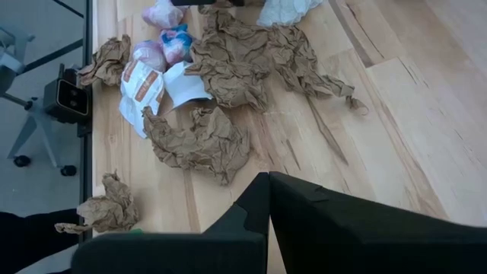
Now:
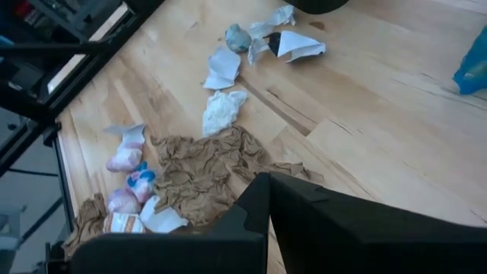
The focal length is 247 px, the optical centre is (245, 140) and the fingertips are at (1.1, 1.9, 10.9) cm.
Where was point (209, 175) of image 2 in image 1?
[249, 64]
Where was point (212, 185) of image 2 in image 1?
[249, 74]
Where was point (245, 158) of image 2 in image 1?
[299, 59]
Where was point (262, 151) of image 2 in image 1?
[316, 61]
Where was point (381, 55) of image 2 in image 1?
out of view
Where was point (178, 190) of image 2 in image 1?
[214, 63]
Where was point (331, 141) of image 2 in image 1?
[390, 82]
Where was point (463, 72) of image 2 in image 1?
out of view
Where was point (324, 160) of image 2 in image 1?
[374, 96]
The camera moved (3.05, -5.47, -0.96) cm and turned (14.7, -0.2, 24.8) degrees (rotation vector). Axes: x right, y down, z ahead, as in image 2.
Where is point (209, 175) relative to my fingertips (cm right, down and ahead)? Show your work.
Same point in image 1: (249, 64)
Lens distortion: small
Without the rotation = (249, 64) rotated by (-14.7, 0.2, -24.8) degrees = (232, 133)
Parallax in y = 133 - 175 = -42 px
Pixels from centre = 133 - 140 = -7 px
Depth = (focal length * move down - pixels from centre * move ahead) / parallax = (247 * (-5.47) - (-7) * (-0.96)) / (-42) = (-1351.09 - 6.72) / (-42) = -1357.81 / (-42) = 32.3 cm
Right of the camera = (x - centre x) * depth / focal length = (209 - 245) * 32.3 / 247 = -4.7 cm
Down from the camera = (y - centre y) * depth / focal length = (175 - 140) * 32.3 / 247 = 4.6 cm
Offset = (right, down, depth) - fingertips = (-4.7, 4.6, 32.3) - (1.1, 1.9, 10.9) = (-5.8, 2.7, 21.4) cm
Between the fingers? no
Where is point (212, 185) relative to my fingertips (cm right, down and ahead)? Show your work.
Same point in image 1: (249, 74)
Lens distortion: small
Without the rotation = (249, 74) rotated by (-14.7, 0.2, -24.8) degrees = (236, 141)
Parallax in y = 141 - 185 = -44 px
Pixels from centre = 141 - 140 = 1 px
Depth = (focal length * move down - pixels from centre * move ahead) / parallax = (247 * (-5.47) - 1 * (-0.96)) / (-44) = (-1351.09 - (-0.96)) / (-44) = -1350.13 / (-44) = 30.7 cm
Right of the camera = (x - centre x) * depth / focal length = (212 - 245) * 30.7 / 247 = -4.1 cm
Down from the camera = (y - centre y) * depth / focal length = (185 - 140) * 30.7 / 247 = 5.6 cm
Offset = (right, down, depth) - fingertips = (-4.1, 5.6, 30.7) - (1.1, 1.9, 10.9) = (-5.2, 3.7, 19.8) cm
Between the fingers? no
